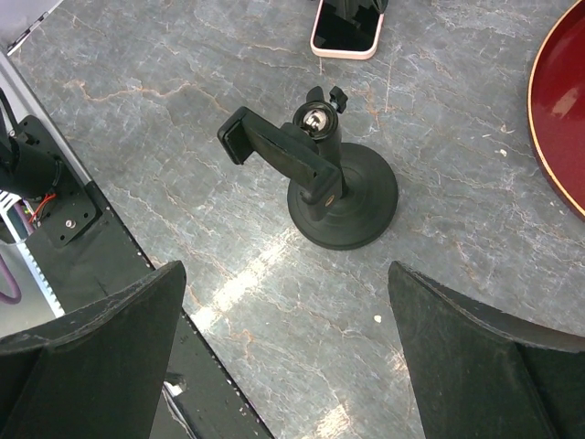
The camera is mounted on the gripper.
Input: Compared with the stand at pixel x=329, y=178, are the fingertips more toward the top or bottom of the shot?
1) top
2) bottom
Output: 2)
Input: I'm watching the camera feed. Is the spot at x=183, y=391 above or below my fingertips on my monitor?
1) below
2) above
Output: 1)
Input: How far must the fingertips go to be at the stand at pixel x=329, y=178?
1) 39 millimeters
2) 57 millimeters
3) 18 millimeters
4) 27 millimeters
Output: 2)
